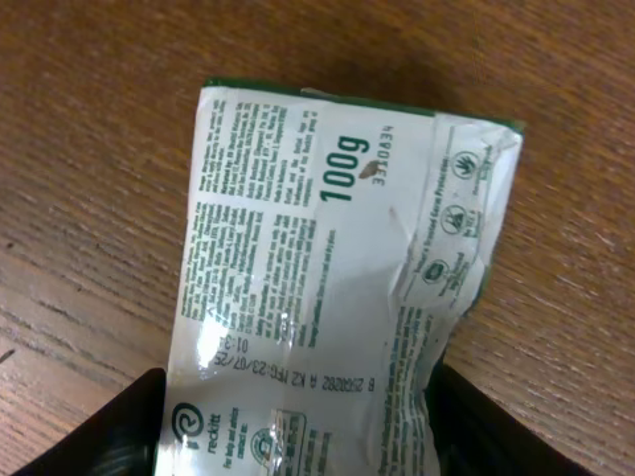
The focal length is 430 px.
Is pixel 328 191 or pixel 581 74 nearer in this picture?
pixel 328 191

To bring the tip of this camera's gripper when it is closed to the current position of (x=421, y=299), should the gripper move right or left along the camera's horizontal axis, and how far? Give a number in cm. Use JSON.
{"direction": "right", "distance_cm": 2.0}

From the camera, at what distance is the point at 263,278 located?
68 mm

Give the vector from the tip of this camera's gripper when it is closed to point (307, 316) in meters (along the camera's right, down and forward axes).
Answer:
(0.002, -0.022, -0.028)

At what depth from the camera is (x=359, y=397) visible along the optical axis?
0.068m

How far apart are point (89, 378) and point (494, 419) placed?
3.60 inches

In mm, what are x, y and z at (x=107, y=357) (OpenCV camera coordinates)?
(-51, 29, 103)

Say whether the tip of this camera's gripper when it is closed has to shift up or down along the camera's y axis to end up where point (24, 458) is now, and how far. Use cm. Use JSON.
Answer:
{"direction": "down", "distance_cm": 2.2}

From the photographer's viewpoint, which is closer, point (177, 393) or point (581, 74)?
point (177, 393)

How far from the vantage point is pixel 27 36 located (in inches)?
3.94

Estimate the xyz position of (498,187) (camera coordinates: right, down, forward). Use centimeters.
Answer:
(2.8, -0.8, 6.8)

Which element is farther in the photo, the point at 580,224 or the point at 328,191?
the point at 580,224

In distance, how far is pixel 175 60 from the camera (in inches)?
3.90

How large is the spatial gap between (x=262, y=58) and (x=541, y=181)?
0.227 ft

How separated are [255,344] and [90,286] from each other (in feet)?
0.187

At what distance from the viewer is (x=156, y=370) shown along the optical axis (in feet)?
0.298

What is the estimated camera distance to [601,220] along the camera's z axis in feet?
0.319

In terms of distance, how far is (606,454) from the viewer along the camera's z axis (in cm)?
9.9

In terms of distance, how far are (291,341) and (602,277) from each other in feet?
0.246

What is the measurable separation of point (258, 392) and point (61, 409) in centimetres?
6.8

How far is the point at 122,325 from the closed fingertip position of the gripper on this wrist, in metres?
0.046

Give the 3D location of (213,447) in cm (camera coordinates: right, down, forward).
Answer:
(-1.7, 3.4, 6.9)

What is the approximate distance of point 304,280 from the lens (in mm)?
68

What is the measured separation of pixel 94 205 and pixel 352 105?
6.9cm

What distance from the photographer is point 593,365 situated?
0.324 feet
